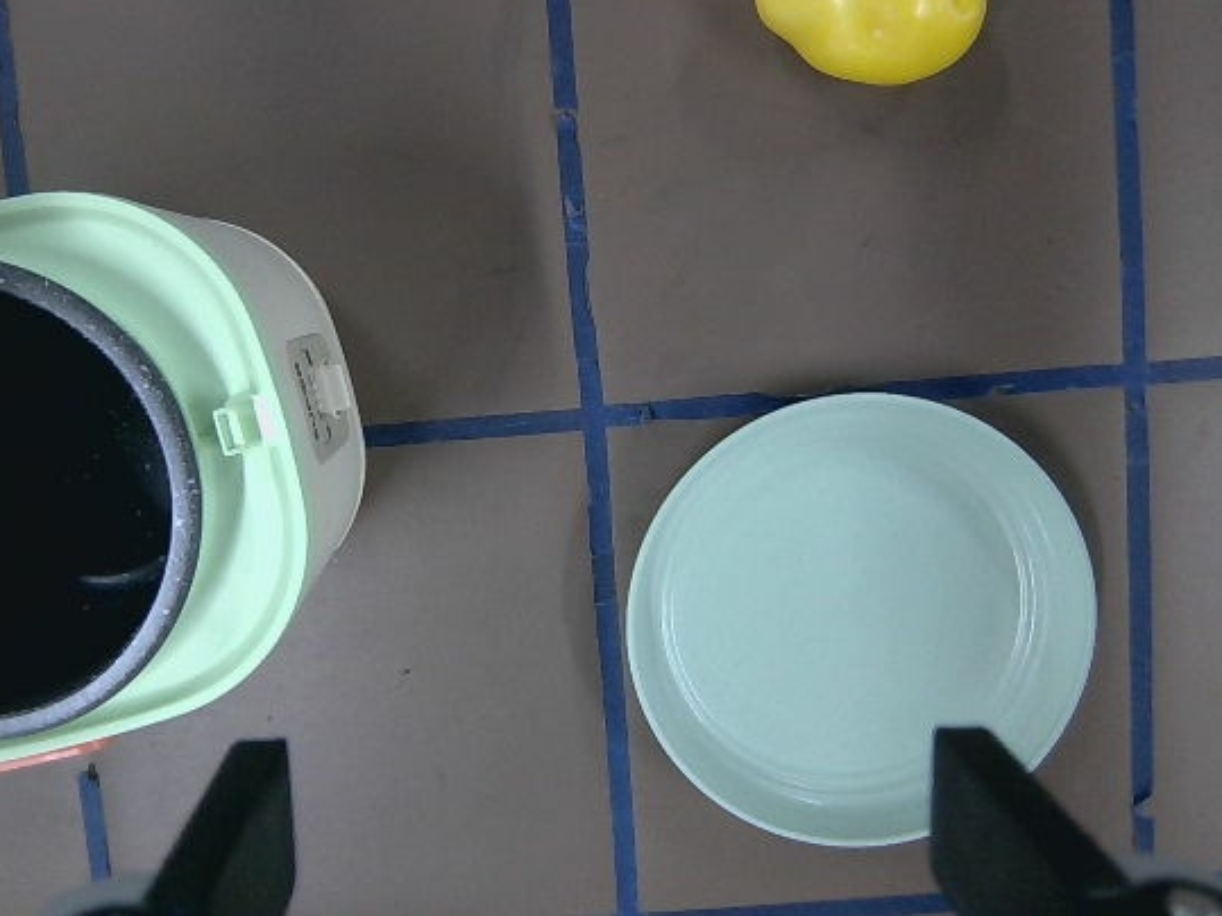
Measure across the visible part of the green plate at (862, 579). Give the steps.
Actual size ≈ 20.1 cm
Opposite edges: (660, 738), (1058, 493)
Apparent size = √((1058 - 660)² + (738 - 493)²) = 467 px
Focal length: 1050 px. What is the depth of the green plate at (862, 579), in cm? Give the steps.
Depth = focal length · actual size / apparent size = 1050 · 20.1 / 467 = 45.2 cm
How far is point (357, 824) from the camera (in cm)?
48.9
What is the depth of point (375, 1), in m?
0.453
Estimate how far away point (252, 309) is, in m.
0.309
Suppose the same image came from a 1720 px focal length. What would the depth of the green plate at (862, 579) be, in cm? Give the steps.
Depth = focal length · actual size / apparent size = 1720 · 20.1 / 467 = 74.0 cm
